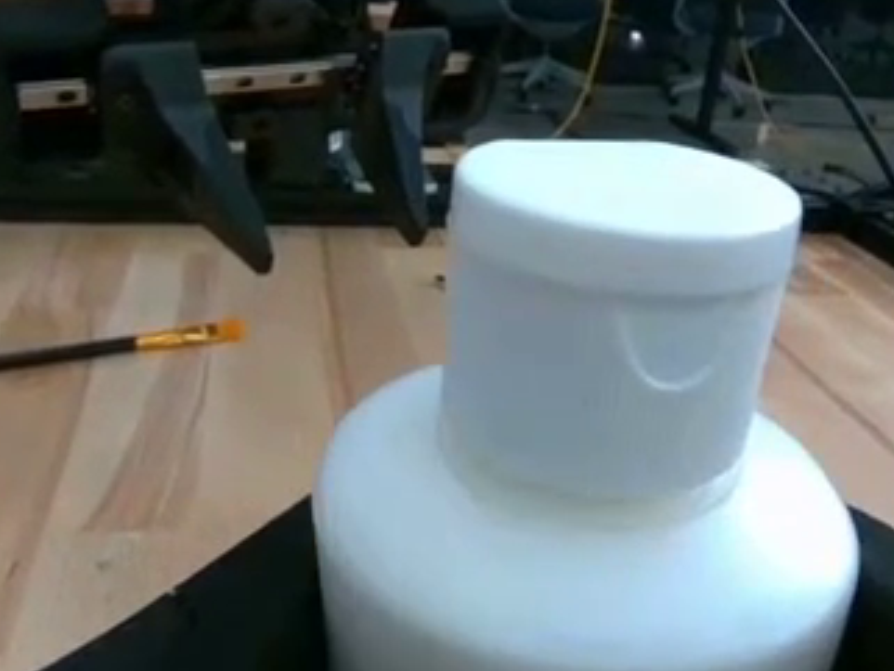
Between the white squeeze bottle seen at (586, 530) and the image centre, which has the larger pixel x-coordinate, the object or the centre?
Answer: the object
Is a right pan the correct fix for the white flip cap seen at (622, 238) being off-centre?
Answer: yes
